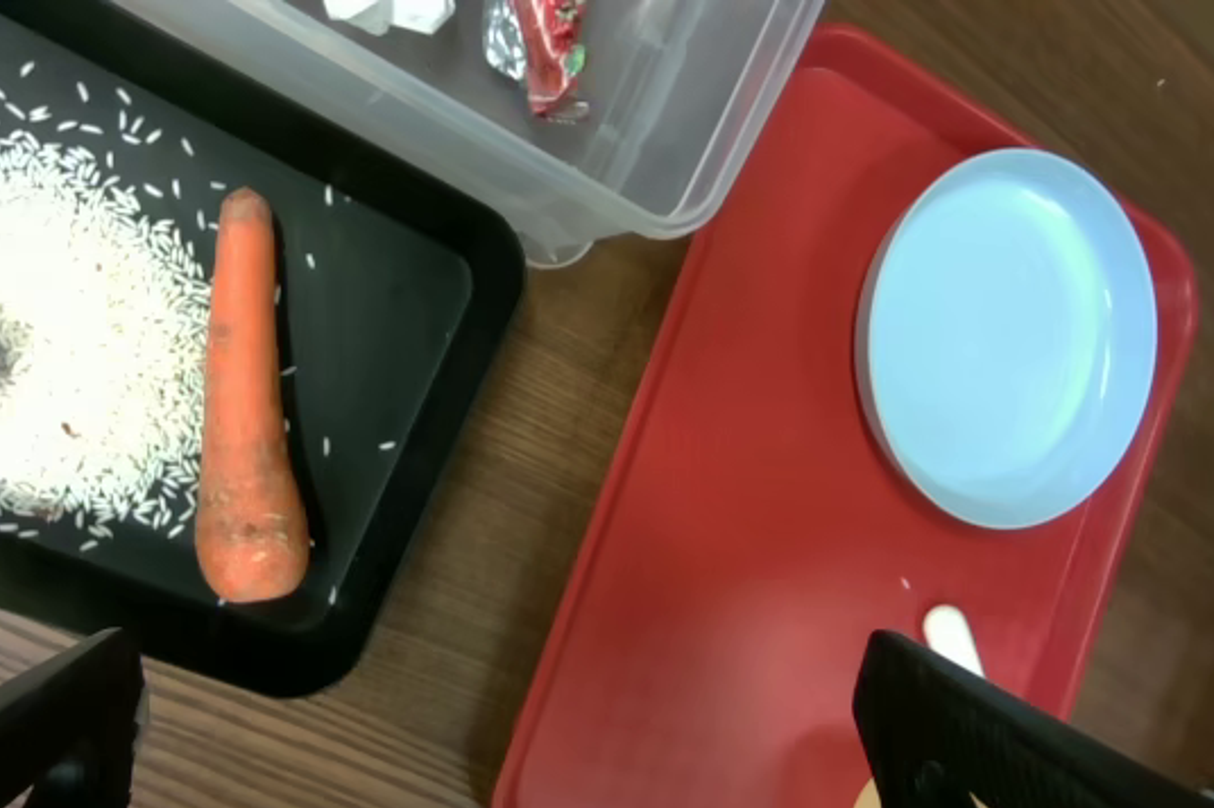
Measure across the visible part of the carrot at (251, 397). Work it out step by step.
Real size ≈ 14.4 cm
Opposite edges: (251, 193), (251, 600)
Size in pixels = 600 - 193 = 407 px
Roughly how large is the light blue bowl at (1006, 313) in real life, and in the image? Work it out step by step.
Real size ≈ 18.2 cm
Opposite edges: (929, 498), (1091, 176)
Size in pixels = sqrt((1091 - 929)^2 + (498 - 176)^2) = 360 px
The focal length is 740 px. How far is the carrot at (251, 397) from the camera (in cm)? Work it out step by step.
Depth = focal length * real size / size in pixels = 740 * 14.4 / 407 = 26.2 cm
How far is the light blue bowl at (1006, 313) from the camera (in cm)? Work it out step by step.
Depth = focal length * real size / size in pixels = 740 * 18.2 / 360 = 37.4 cm
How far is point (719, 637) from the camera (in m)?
0.341
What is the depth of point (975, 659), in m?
0.374
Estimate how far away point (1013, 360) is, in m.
0.379
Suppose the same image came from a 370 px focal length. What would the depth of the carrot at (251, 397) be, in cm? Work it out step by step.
Depth = focal length * real size / size in pixels = 370 * 14.4 / 407 = 13.1 cm
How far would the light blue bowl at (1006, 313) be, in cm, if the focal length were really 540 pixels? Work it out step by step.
Depth = focal length * real size / size in pixels = 540 * 18.2 / 360 = 27.3 cm
